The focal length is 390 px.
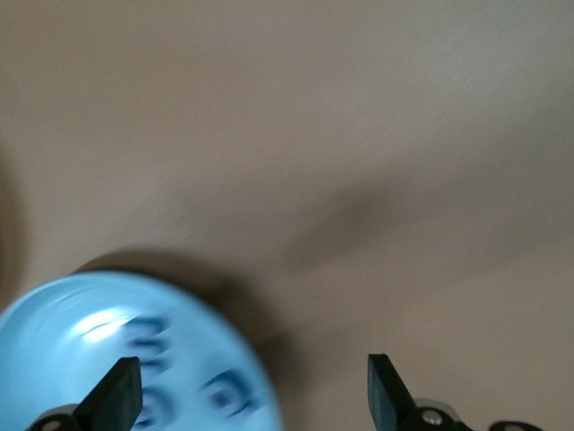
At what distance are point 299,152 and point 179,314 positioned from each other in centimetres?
12.2

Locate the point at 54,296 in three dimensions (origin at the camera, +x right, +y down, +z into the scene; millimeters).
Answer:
(-147, 51, 238)

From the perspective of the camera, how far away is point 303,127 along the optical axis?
0.22 m

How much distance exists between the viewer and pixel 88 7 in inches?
8.78

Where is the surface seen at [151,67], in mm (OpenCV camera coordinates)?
(-79, -87, 224)

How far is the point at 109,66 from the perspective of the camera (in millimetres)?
227

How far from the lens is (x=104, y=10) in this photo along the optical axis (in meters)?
0.22

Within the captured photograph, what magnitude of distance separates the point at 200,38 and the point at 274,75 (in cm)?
4.7

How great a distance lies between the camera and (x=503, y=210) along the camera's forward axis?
20.9cm

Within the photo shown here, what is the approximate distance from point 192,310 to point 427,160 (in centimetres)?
16.0

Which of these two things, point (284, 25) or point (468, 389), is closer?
point (284, 25)

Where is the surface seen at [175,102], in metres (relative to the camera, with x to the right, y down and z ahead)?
(-0.065, -0.067, 0.225)

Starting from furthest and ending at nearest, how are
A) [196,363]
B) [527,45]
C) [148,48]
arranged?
1. [196,363]
2. [148,48]
3. [527,45]

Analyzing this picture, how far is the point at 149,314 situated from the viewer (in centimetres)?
24.1

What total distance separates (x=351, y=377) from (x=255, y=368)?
6.1cm

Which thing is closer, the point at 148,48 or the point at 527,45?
the point at 527,45

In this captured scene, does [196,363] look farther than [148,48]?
Yes

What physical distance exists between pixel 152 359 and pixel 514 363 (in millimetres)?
222

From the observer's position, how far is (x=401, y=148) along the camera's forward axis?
0.694 feet

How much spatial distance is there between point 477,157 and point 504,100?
0.03 metres

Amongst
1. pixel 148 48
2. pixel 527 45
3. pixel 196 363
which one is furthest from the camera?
pixel 196 363

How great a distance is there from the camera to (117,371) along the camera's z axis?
13.2 centimetres

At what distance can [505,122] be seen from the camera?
20.1cm
